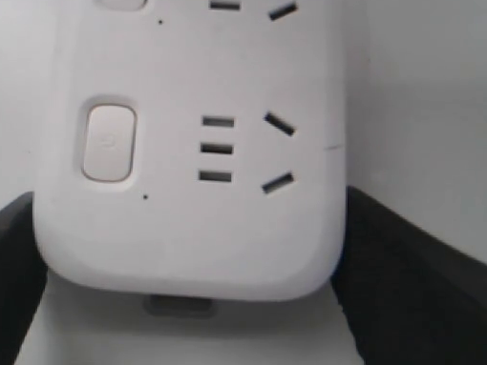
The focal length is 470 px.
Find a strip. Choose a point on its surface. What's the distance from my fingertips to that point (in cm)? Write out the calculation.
Where the fingertips would meet: pixel (189, 242), depth ≈ 12.0 cm
Strip: pixel (195, 234), depth ≈ 9.8 cm
Forward = object depth - fingertip depth = 9.8 - 12.0 = -2.2 cm
Right of the fingertips ≈ 0.1 cm
Down from the fingertips ≈ -0.7 cm
Total distance = sqrt(forward^2 + right^2 + down^2) = sqrt((-2.2)^2 + 0.1^2 + (-0.7)^2) = 2.3 cm
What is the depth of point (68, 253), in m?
0.10
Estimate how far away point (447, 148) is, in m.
0.14
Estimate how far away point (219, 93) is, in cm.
10.4
